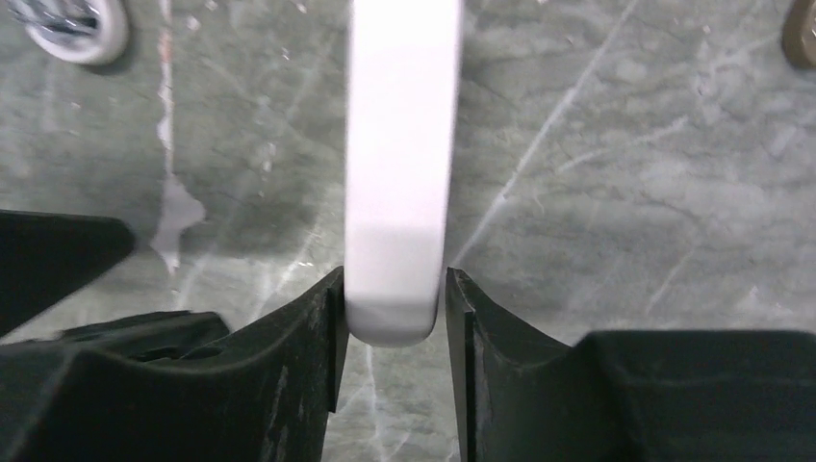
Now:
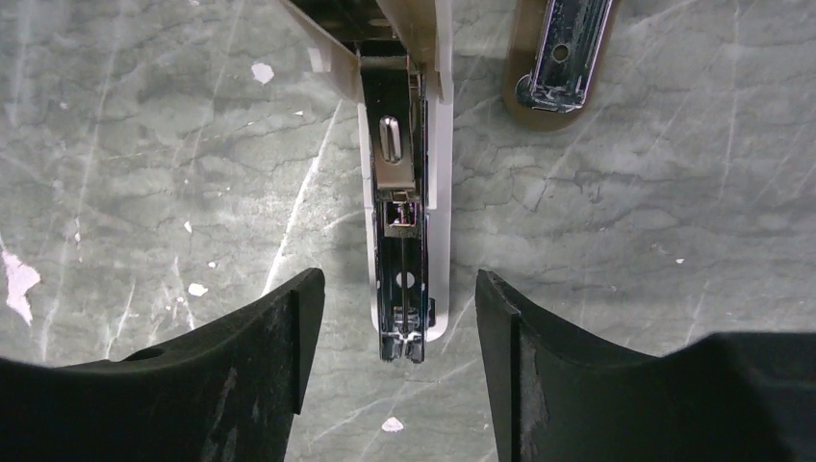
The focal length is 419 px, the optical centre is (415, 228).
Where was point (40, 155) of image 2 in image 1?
[255, 65]
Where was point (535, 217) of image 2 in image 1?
[777, 166]
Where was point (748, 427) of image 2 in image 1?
on the gripper
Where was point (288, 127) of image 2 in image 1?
[552, 52]
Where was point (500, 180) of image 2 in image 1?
[754, 125]
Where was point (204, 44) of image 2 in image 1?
out of view
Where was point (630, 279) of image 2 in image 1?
out of view
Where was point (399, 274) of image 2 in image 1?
moved
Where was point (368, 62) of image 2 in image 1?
out of view
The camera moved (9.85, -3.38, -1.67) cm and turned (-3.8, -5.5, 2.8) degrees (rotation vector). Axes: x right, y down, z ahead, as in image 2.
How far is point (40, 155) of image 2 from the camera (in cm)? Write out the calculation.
Same point in image 1: (255, 65)
Lens distortion: small
With the camera's turn undone = (255, 65) rotated by (3.8, 5.5, -2.8) degrees = (288, 45)
Disparity in x = 288 − 40 = 248 px
Pixels from centre = 288 − 415 = -127 px
Depth = (focal length × move right − pixels from centre × move ahead) / disparity = (419 × 9.85 − (-127) × (-1.67)) / 248 = (4127.15 − 212.09) / 248 = 3915.06 / 248 = 15.8 cm
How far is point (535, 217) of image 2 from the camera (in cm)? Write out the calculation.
Same point in image 1: (777, 166)
Lens distortion: small
With the camera's turn undone = (777, 166) rotated by (3.8, 5.5, -2.8) degrees = (855, 109)
Disparity in x = 855 − 535 = 320 px
Pixels from centre = 855 − 415 = 440 px
Depth = (focal length × move right − pixels from centre × move ahead) / disparity = (419 × 9.85 − 440 × (-1.67)) / 320 = (4127.15 − (-734.8)) / 320 = 4861.95 / 320 = 15.2 cm
